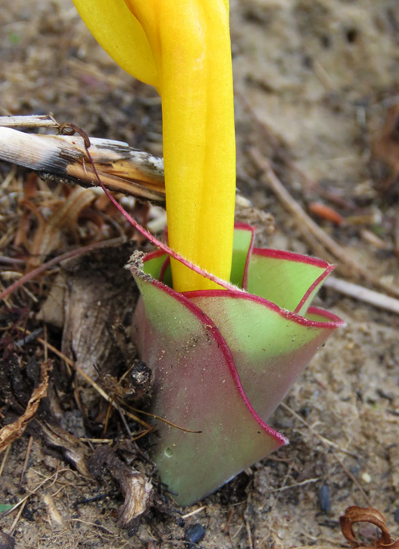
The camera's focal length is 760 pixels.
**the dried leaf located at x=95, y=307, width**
About 1.1 cm

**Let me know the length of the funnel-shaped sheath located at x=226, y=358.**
About 3.6 cm

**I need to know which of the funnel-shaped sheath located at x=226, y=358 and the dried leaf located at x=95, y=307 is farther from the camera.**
The dried leaf

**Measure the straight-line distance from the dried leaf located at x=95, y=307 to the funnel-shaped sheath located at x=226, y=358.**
About 3.4 cm

